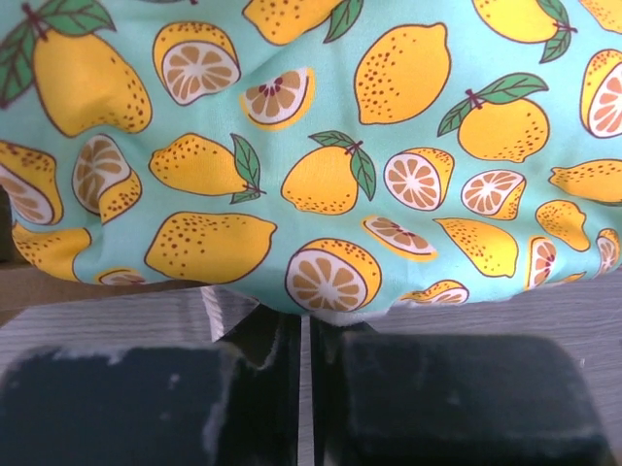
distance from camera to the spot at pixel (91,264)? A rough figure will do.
7 centimetres.

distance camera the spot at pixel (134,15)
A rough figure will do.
6 centimetres.

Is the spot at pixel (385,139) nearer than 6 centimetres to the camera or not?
No.

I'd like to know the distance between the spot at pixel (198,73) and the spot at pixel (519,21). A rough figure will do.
7 centimetres.

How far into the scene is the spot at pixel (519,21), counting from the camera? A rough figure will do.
8 centimetres.

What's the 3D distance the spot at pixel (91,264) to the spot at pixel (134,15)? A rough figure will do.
4 centimetres.

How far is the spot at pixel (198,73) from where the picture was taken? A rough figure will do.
8 centimetres.

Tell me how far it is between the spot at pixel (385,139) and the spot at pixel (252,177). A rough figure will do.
3 centimetres.

